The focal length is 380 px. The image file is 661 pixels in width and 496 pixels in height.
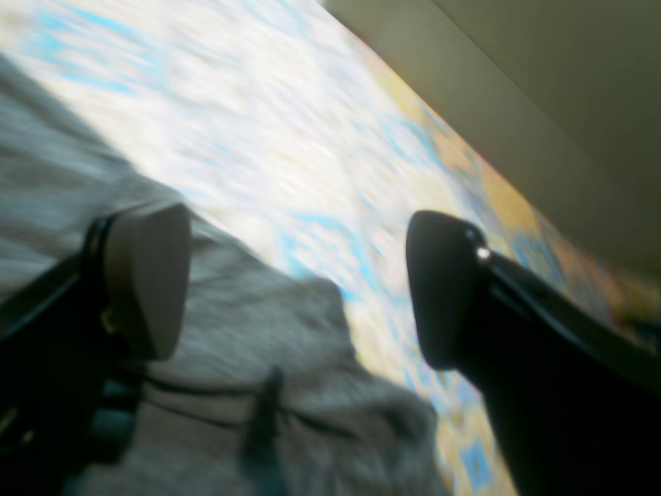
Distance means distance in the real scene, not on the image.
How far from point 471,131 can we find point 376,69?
6.48 inches

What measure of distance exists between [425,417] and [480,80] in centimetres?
42.2

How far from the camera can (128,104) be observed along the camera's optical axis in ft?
0.756

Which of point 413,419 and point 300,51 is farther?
point 300,51

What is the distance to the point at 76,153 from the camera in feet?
0.644

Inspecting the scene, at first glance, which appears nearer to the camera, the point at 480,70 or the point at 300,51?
the point at 300,51

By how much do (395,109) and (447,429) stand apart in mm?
317

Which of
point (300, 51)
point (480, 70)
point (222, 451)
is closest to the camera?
point (222, 451)

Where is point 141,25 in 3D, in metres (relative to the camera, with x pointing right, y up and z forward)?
(-0.139, 0.164, 0.264)

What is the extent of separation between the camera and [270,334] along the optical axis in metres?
0.221

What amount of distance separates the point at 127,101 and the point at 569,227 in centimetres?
56.2

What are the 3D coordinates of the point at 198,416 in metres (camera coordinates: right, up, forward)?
(-0.065, -0.083, 0.181)

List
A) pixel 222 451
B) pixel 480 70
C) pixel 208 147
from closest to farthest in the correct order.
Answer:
pixel 222 451 → pixel 208 147 → pixel 480 70

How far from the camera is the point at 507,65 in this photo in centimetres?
49.1

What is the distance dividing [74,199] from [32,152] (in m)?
0.033

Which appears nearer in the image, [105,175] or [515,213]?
[105,175]

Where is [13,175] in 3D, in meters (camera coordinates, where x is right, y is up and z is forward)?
(-0.158, 0.036, 0.172)

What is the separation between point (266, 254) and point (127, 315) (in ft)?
0.560

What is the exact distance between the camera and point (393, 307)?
290 millimetres

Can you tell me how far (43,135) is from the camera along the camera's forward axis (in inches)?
7.46

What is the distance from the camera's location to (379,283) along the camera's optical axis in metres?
0.293

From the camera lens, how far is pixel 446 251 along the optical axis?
89mm

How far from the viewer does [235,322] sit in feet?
0.695
